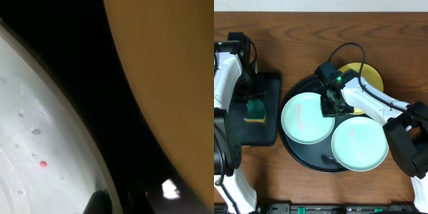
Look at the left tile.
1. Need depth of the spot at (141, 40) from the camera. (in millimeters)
74
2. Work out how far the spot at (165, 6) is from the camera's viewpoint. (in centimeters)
7.3
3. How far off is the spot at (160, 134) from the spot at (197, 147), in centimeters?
1.0
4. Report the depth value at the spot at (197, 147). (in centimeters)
8.0
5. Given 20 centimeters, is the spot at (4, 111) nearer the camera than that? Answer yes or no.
Yes.
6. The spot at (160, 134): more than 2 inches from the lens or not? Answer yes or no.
Yes.
